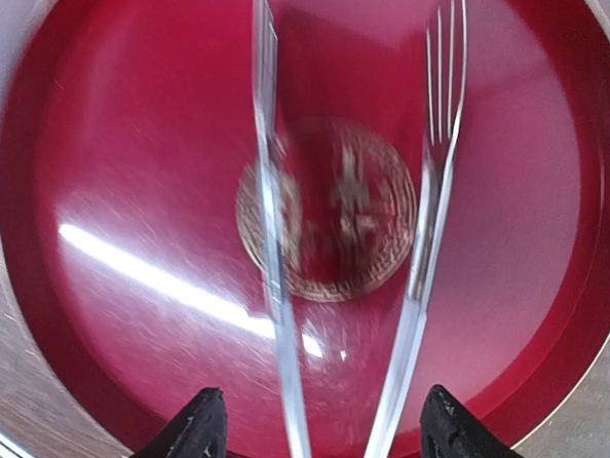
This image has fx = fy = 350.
Q1. Compute the norm of the vector from the red plate seen at column 559, row 181 to the spot at pixel column 53, row 282.
(1) 245 mm
(2) 431 mm
A1. (1)

Q2. Would you say the red plate seen at column 559, row 181 lies more than 270 mm from where the camera is?
(1) Yes
(2) No
A2. (2)

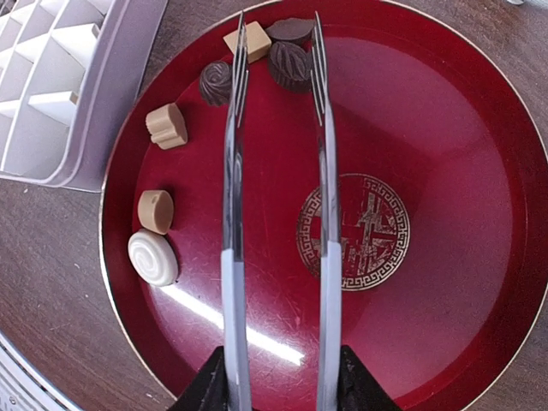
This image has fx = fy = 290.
Q3. Compute the norm of the vector from the spot at pixel column 484, row 202 to the white swirl seen at column 153, row 258.
(1) 428 mm
(2) 843 mm
(3) 217 mm
(4) 110 mm
A3. (3)

Q4. Would you say the spot at pixel column 484, row 202 lies more than 100 mm from where the camera is?
(1) Yes
(2) No
A4. (1)

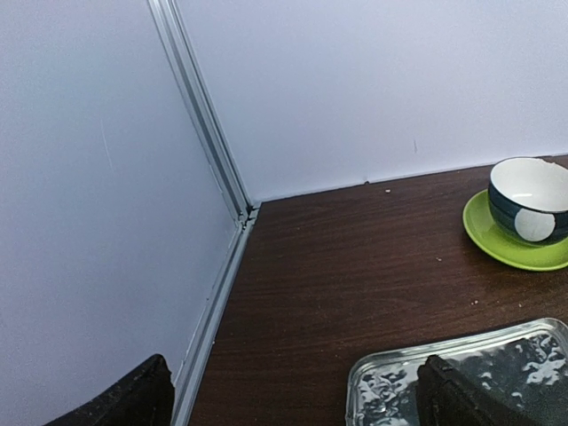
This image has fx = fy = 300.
Q5. Compute the norm of the vector from the foil tray seen at column 497, row 355 to the spot at pixel column 137, row 157.
(1) 711 mm
(2) 394 mm
A5. (2)

Q6. Would you say the foil tray seen at column 497, row 355 lies more than 300 mm from where the camera is?
(1) Yes
(2) No
A6. (2)

